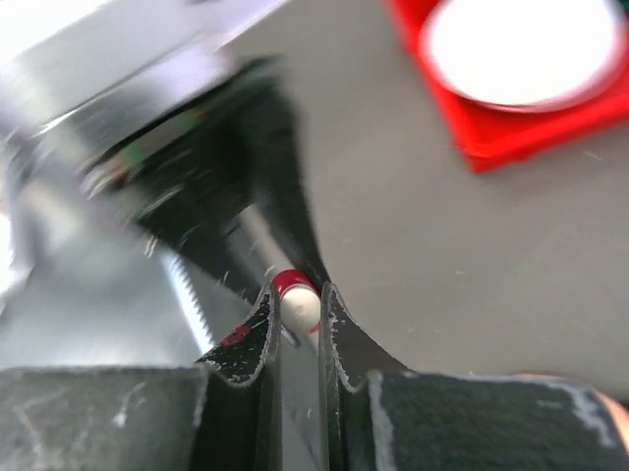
Question: Which one is farther, camera-wise: pixel (x=610, y=104) or pixel (x=19, y=222)? Answer in JSON.
Answer: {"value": "pixel (x=19, y=222)"}

Question: Which one is farther, camera-wise: pixel (x=17, y=444) or pixel (x=398, y=53)? Answer in JSON.
Answer: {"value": "pixel (x=398, y=53)"}

Question: Which one is farther, camera-wise: pixel (x=7, y=336) or pixel (x=380, y=255)? Answer in JSON.
Answer: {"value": "pixel (x=7, y=336)"}

Question: the depth at pixel (x=453, y=268) in centimetres? Answer in JSON.
Answer: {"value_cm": 45.0}

Question: Estimate, in the real 3D scene, the distance from pixel (x=398, y=53) to pixel (x=453, y=268). (in centimetres) Answer in JSON.
Answer: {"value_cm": 33.4}

